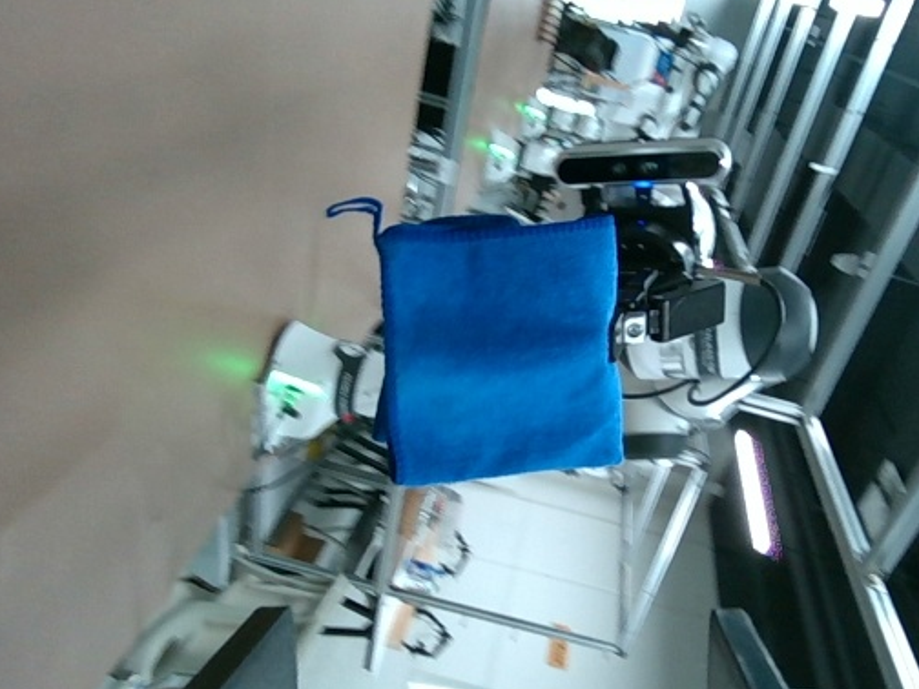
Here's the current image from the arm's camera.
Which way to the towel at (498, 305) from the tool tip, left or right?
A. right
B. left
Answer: B
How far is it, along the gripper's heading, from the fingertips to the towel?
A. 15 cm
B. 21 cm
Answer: A
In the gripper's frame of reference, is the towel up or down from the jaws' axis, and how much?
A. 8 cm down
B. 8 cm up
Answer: B
